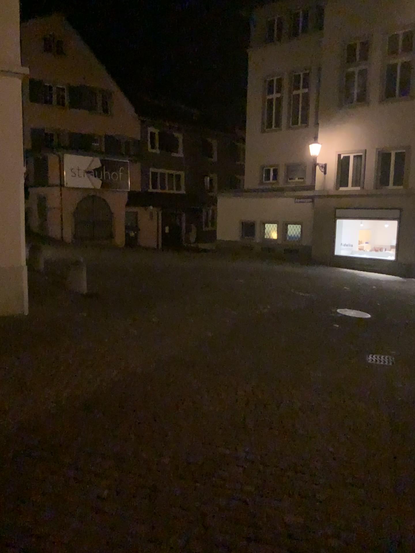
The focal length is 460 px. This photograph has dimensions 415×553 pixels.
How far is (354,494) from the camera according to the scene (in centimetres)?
291

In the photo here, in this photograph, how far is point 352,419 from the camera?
4.17 metres

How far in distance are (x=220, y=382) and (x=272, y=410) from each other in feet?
2.49

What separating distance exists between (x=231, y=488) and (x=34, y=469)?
1.24 metres

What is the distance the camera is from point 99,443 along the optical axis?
3.30 meters

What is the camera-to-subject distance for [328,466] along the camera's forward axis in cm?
325

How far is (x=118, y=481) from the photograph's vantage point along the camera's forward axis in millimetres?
2812

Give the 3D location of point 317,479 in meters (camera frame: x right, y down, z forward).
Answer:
(0.74, 1.39, 3.06)

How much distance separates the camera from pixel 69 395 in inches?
163

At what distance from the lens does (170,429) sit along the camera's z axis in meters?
3.63

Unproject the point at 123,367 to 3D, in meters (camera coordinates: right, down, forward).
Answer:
(-0.90, 1.05, 4.98)

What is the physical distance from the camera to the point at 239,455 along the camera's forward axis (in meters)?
3.31

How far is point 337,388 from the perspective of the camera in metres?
4.93

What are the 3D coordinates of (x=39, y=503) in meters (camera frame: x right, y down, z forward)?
(-0.92, 1.28, 2.53)
